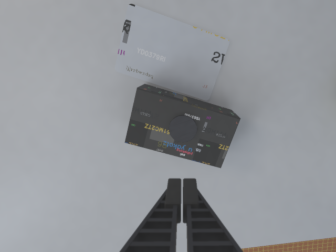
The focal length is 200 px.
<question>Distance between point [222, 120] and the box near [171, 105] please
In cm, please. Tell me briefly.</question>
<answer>Straight line: 4.1 cm.</answer>
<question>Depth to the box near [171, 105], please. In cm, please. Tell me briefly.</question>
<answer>It's roughly 14.7 cm from the lens.</answer>
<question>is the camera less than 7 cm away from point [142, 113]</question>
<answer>no</answer>
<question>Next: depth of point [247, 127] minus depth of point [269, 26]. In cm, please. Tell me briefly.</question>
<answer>It's 2.7 cm farther away.</answer>
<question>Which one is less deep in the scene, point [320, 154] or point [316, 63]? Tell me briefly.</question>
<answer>Should be point [316, 63].</answer>
